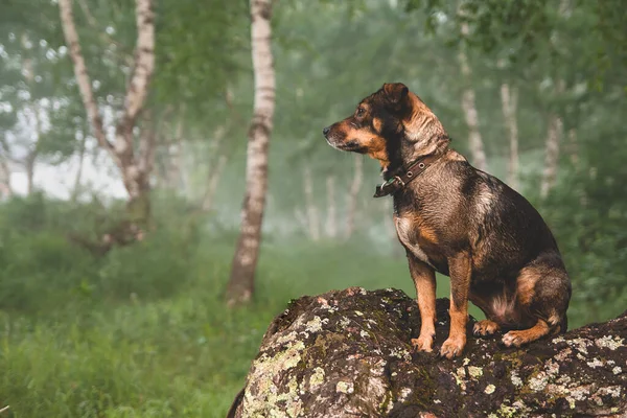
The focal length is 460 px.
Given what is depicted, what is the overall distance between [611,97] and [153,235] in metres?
15.4

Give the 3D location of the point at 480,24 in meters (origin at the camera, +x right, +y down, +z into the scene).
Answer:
(2.37, -2.63, 6.49)

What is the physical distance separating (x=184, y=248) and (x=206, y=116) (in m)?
7.69

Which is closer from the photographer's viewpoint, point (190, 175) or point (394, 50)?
point (394, 50)

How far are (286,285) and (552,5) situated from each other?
49.5 ft

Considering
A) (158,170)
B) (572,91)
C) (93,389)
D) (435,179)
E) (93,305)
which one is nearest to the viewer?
(435,179)

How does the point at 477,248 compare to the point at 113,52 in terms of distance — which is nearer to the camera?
the point at 477,248

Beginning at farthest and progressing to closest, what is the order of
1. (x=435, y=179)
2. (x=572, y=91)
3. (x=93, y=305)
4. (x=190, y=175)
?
(x=190, y=175) → (x=572, y=91) → (x=93, y=305) → (x=435, y=179)

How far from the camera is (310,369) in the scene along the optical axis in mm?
2240

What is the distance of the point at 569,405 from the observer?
210cm

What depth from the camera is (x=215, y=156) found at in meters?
22.8

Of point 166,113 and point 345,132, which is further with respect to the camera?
point 166,113

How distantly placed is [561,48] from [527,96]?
91.3 inches

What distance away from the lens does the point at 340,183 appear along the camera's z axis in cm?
3638

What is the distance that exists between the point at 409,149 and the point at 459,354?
118cm

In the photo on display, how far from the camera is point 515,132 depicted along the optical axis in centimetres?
1947

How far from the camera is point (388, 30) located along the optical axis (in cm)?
2033

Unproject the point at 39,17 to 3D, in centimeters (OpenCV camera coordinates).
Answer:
(-1063, -743, 1766)

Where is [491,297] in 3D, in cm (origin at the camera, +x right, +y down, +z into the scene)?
(113, 56, 288)

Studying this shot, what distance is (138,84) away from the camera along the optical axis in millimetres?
10562

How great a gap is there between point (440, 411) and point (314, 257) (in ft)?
59.7

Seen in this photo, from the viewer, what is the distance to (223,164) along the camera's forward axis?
26312 mm

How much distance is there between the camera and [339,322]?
246cm
